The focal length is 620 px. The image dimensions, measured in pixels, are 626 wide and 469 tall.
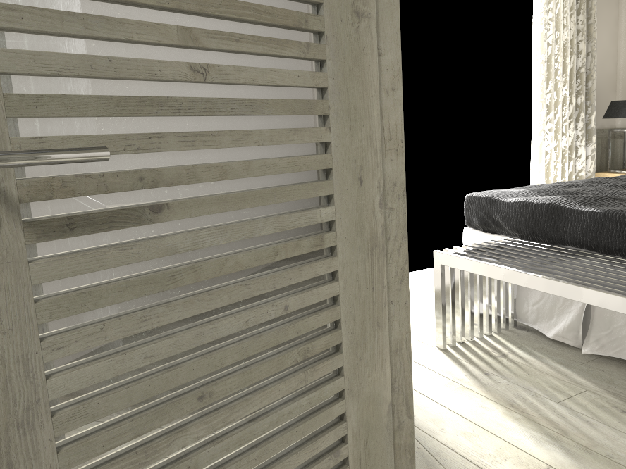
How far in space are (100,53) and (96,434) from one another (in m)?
0.67

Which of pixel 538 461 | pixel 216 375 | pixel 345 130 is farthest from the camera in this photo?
pixel 538 461

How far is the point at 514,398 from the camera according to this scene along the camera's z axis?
2.70 meters

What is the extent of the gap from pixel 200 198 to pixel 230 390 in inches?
16.6

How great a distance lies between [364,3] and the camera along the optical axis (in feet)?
5.26

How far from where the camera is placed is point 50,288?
1115mm

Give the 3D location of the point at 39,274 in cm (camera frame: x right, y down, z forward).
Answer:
(-43, 6, 108)

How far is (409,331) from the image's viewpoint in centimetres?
184

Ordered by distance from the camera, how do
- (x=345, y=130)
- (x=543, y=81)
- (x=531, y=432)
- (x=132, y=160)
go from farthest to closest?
(x=543, y=81)
(x=531, y=432)
(x=345, y=130)
(x=132, y=160)

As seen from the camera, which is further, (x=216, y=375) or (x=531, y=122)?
(x=531, y=122)

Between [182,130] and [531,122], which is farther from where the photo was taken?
[531,122]

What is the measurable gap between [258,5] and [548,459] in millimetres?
1857

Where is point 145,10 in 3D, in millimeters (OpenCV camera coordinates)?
(-298, -408, 1197)

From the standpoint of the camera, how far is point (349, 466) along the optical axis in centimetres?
170

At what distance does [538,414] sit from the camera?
253 centimetres

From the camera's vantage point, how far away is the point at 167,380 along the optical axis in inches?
49.8

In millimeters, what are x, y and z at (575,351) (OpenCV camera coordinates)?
(1424, 641, 3178)

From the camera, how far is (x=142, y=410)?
4.12 ft

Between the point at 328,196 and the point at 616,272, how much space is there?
170cm

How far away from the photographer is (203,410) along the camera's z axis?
1.36 meters

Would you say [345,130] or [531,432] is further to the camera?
[531,432]

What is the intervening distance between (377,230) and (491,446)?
3.81 ft

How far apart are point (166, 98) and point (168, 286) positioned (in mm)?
357
